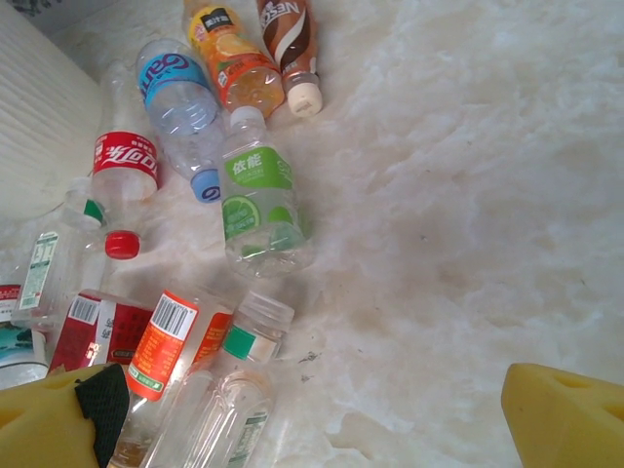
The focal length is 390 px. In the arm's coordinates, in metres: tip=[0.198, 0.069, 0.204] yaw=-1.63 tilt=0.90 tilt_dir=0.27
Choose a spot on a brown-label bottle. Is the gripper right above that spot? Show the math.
Brown-label bottle: pixel (288, 39)
Where the gripper would land: (420, 388)
Gap right in the image ≈ -0.081 m
Gap up in the image ≈ 0.309 m
Image right, in the arm's axes = (cos(yaw), sin(yaw)) = (cos(-1.63), sin(-1.63)) = (-0.059, -0.998)
Image up, in the arm's axes = (-sin(yaw), cos(yaw)) = (0.998, -0.059)
Move = gap right × image right + gap up × image up = -0.081 × (-0.059, -0.998) + 0.309 × (0.998, -0.059) = (0.313, 0.063) m
New position = tip + move = (0.198, 0.069) + (0.313, 0.063) = (0.511, 0.132) m
Distance to move = √(0.313² + 0.063²) = 0.319 m
Lined up (within 0.02 m)? 0.319 ≥ 0.02, so no
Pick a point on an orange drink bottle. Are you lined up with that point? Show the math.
Orange drink bottle: pixel (234, 54)
Where the gripper would land: (420, 388)
Gap right in the image ≈ -0.130 m
Gap up in the image ≈ 0.294 m
Image right, in the arm's axes = (cos(yaw), sin(yaw)) = (cos(-1.63), sin(-1.63)) = (-0.059, -0.998)
Image up, in the arm's axes = (-sin(yaw), cos(yaw)) = (0.998, -0.059)
Move = gap right × image right + gap up × image up = -0.130 × (-0.059, -0.998) + 0.294 × (0.998, -0.059) = (0.301, 0.112) m
New position = tip + move = (0.198, 0.069) + (0.301, 0.112) = (0.499, 0.181) m
Distance to move = √(0.301² + 0.112²) = 0.321 m
Lined up (within 0.02 m)? 0.321 ≥ 0.02, so no
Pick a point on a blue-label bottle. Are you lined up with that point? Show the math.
Blue-label bottle: pixel (175, 97)
Where the gripper would land: (420, 388)
Gap right in the image ≈ -0.192 m
Gap up in the image ≈ 0.262 m
Image right, in the arm's axes = (cos(yaw), sin(yaw)) = (cos(-1.63), sin(-1.63)) = (-0.059, -0.998)
Image up, in the arm's axes = (-sin(yaw), cos(yaw)) = (0.998, -0.059)
Move = gap right × image right + gap up × image up = -0.192 × (-0.059, -0.998) + 0.262 × (0.998, -0.059) = (0.273, 0.176) m
New position = tip + move = (0.198, 0.069) + (0.273, 0.176) = (0.471, 0.245) m
Distance to move = √(0.273² + 0.176²) = 0.325 m
Lined up (within 0.02 m)? 0.325 ≥ 0.02, so no
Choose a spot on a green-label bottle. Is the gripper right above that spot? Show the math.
Green-label bottle: pixel (258, 200)
Where the gripper would land: (420, 388)
Gap right in the image ≈ -0.100 m
Gap up in the image ≈ 0.136 m
Image right, in the arm's axes = (cos(yaw), sin(yaw)) = (cos(-1.63), sin(-1.63)) = (-0.059, -0.998)
Image up, in the arm's axes = (-sin(yaw), cos(yaw)) = (0.998, -0.059)
Move = gap right × image right + gap up × image up = -0.100 × (-0.059, -0.998) + 0.136 × (0.998, -0.059) = (0.142, 0.092) m
New position = tip + move = (0.198, 0.069) + (0.142, 0.092) = (0.340, 0.161) m
Distance to move = √(0.142² + 0.092²) = 0.169 m
Lined up (within 0.02 m)? 0.169 ≥ 0.02, so no
